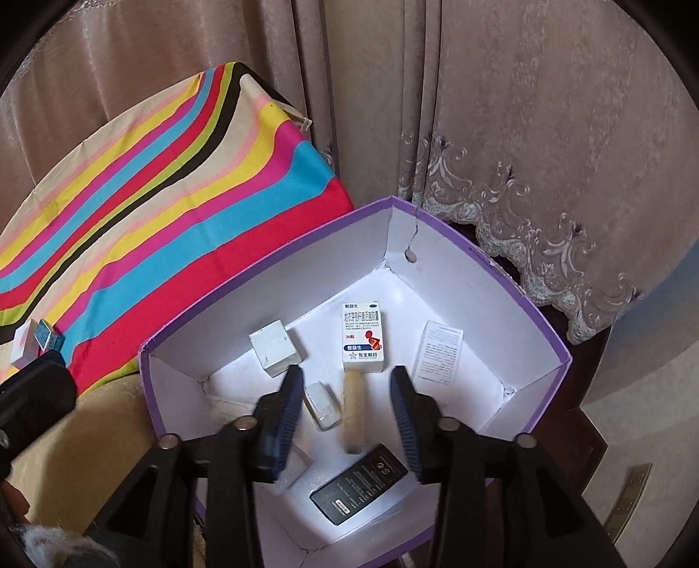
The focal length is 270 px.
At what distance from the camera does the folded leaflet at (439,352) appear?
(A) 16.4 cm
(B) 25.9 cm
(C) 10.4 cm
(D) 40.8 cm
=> B
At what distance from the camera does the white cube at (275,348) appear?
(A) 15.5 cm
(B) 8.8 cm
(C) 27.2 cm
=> C
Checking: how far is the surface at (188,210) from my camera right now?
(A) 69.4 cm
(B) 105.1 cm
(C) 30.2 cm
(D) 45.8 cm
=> C
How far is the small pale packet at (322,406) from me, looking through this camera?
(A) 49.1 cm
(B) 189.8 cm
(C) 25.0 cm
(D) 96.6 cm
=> C
